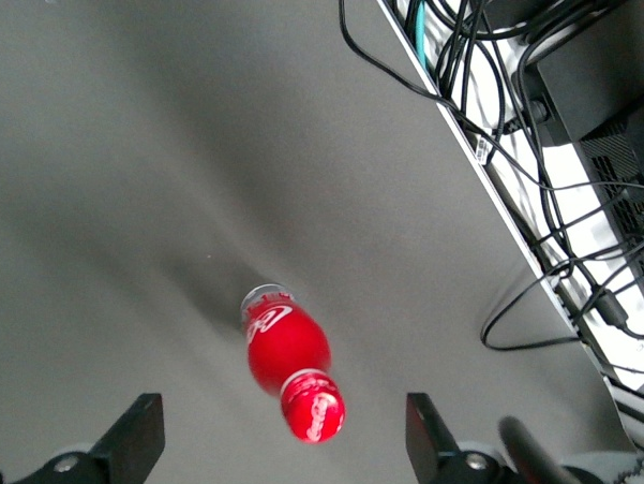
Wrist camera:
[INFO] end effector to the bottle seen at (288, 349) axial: 7 centimeters
